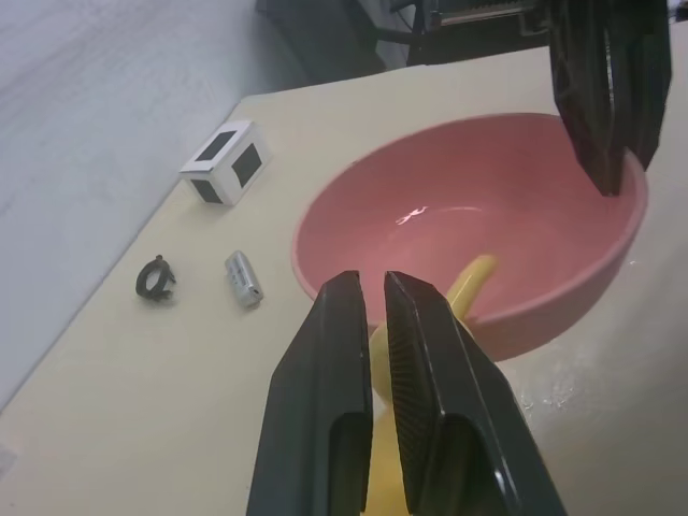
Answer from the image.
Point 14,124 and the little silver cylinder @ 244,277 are 0.368 metres apart.
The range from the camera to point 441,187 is 0.224 metres.
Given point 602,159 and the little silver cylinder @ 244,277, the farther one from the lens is the little silver cylinder @ 244,277.
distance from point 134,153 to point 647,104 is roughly 0.671 metres
